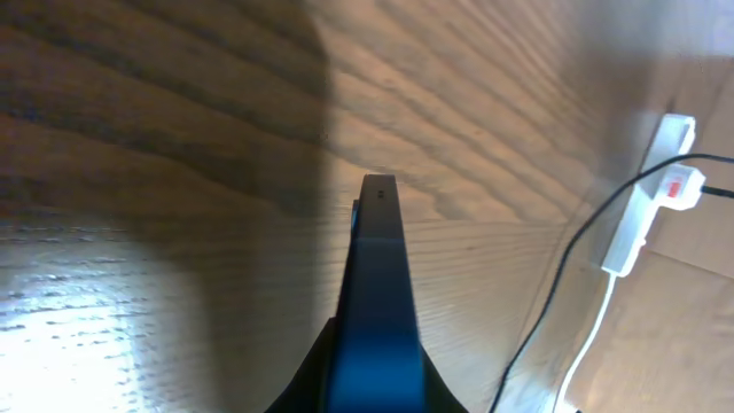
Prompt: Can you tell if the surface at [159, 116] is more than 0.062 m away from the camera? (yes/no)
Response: Yes.

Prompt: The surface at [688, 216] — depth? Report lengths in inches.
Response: 29.7 in.

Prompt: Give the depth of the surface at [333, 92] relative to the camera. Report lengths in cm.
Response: 11.4 cm.

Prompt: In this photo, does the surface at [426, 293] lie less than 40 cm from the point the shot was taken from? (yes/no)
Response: Yes.

